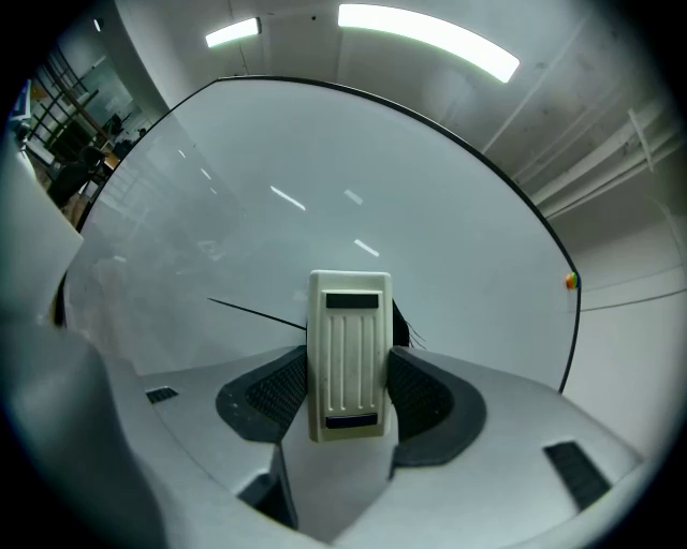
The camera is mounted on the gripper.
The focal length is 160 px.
point 339,245 z-depth: 0.14 metres
depth at point 476,182: 0.18 metres
dist point 339,245 to the eraser seen at 350,355: 0.09 metres
Euclidean point 336,235–point 467,299: 0.14 metres
farther object (point 455,222 | the eraser seen at 350,355): Point 455,222
